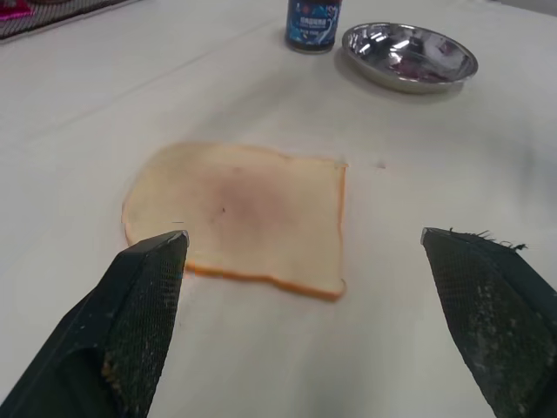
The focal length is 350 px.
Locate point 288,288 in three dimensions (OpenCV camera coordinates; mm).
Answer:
(6, 42, 189)

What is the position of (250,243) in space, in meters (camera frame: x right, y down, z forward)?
(-0.016, 0.019, 0.203)

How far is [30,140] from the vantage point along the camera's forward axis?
0.851ft

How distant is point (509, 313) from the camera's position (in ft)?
0.214

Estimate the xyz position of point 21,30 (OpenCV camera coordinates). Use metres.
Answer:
(-0.275, -0.196, 0.364)

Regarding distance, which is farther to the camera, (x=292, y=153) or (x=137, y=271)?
(x=292, y=153)

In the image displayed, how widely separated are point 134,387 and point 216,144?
8.52 inches

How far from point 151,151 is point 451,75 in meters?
0.324

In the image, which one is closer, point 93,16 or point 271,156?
point 271,156

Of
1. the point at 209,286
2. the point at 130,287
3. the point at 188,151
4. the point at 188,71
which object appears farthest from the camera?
the point at 188,71

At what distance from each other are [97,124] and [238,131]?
0.375 ft

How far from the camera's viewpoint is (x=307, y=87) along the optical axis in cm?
34.1

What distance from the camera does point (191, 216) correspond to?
213 mm

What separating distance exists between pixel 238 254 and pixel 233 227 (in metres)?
0.019

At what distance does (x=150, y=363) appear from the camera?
72mm

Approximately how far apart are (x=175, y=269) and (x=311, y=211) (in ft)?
0.456

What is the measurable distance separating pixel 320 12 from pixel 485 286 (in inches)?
14.59

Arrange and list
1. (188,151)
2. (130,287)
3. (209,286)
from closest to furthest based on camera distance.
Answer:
(130,287)
(209,286)
(188,151)

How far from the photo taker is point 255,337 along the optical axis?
0.174 meters

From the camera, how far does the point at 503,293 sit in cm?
6.7

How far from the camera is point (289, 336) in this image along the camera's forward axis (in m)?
0.176

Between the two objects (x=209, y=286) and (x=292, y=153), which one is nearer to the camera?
(x=209, y=286)

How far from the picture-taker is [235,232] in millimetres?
207
